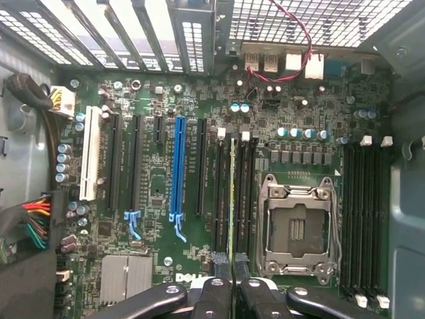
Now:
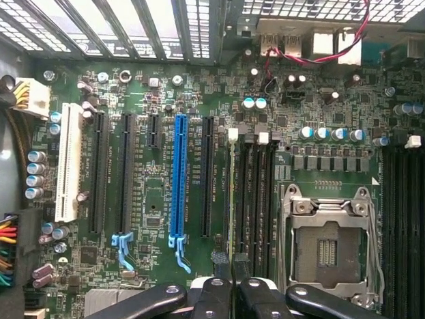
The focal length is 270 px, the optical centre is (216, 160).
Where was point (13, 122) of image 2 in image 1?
[47, 121]
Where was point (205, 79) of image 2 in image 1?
[200, 88]
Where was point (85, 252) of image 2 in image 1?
[102, 226]
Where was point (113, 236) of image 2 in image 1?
[125, 212]
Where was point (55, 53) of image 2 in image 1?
[81, 66]
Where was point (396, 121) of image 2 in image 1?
[356, 124]
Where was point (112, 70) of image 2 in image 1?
[126, 80]
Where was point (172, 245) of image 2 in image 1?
[172, 220]
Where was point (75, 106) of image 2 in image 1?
[96, 108]
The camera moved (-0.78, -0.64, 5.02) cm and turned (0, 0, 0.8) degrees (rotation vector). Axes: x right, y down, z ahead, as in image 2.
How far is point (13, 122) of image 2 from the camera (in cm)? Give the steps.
Match in image 1: (47, 121)
Lens distortion: small
Without the rotation = (47, 121) rotated by (0, 0, -0.8) degrees = (46, 123)
Shift in x = 46 - 13 = 33 px
Pixels from centre = 46 - 216 = -170 px
Depth = (focal length * move right - pixels from centre * move ahead) / shift = (270 * (-0.78) - (-170) * 5.02) / 33 = (-210.6 - (-853.4)) / 33 = 642.8 / 33 = 19.5 cm
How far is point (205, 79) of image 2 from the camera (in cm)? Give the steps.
Match in image 1: (200, 88)
Lens distortion: small
Without the rotation = (200, 88) rotated by (0, 0, -0.8) degrees = (199, 88)
Shift in y = 88 - 79 = 9 px, too small to triangulate
Depth ~ 21.3 cm
